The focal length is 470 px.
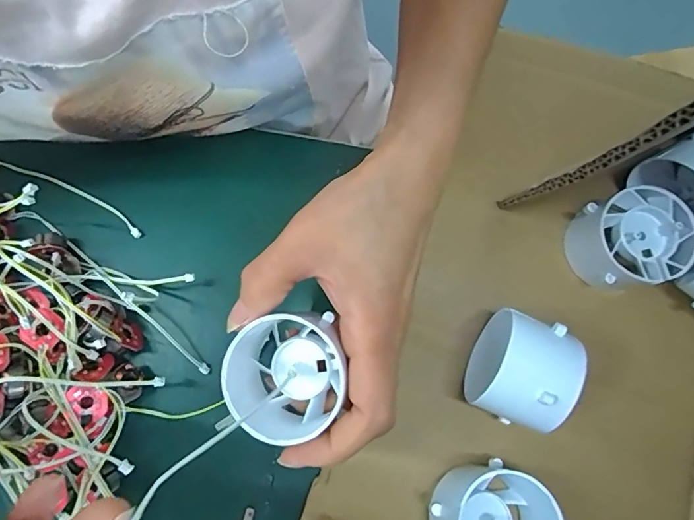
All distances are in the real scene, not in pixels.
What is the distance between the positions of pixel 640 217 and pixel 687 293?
0.049m

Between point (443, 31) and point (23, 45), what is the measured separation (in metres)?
0.176

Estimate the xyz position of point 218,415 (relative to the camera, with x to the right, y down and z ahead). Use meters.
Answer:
(-0.070, 0.085, 0.253)

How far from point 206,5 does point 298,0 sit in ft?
0.126

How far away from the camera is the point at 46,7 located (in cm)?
14.9

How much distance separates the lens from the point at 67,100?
0.193m

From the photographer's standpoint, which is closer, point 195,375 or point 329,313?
point 329,313

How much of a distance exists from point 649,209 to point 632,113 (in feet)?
0.275

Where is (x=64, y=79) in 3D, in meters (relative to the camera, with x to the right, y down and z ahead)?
(-0.109, -0.070, 0.177)

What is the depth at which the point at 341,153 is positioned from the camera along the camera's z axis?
287 mm

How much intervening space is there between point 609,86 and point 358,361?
240mm

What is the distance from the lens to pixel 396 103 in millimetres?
227

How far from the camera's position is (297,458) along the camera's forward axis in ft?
0.569

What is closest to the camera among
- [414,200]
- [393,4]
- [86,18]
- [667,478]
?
[86,18]

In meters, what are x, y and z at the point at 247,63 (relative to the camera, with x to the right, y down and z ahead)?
(-0.044, -0.086, 0.203)

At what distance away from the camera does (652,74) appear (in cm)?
29.2

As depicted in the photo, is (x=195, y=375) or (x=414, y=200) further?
(x=195, y=375)

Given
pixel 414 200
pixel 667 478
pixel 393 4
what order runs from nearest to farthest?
pixel 414 200, pixel 667 478, pixel 393 4

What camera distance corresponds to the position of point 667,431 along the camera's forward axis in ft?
0.814

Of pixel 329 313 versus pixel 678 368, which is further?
pixel 678 368

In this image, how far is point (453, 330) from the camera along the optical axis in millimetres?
259

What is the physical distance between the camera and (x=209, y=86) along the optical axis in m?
0.209

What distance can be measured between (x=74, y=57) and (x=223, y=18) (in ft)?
0.182
